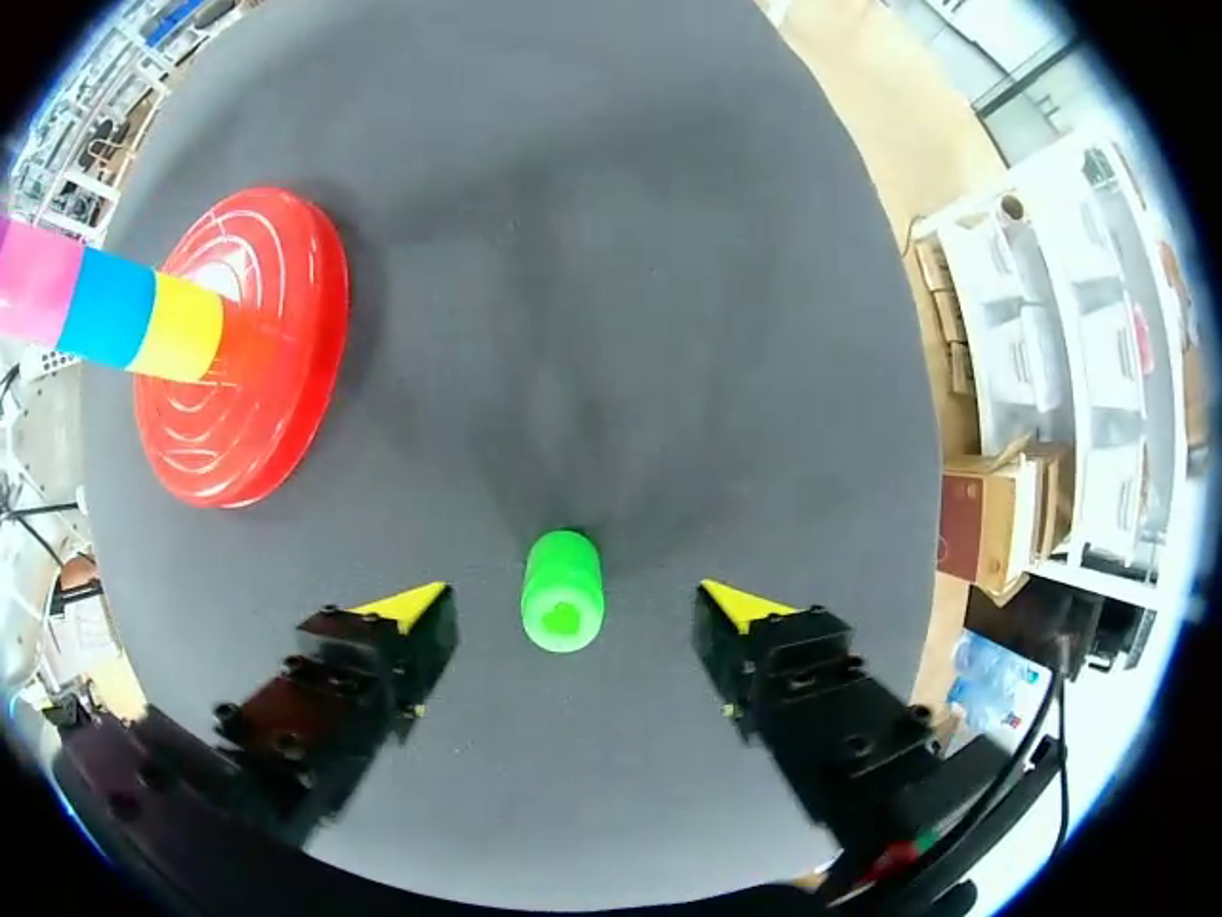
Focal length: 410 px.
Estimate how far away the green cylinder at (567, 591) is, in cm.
11.9
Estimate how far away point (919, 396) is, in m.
0.16
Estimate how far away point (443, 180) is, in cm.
14.9
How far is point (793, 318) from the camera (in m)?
0.15
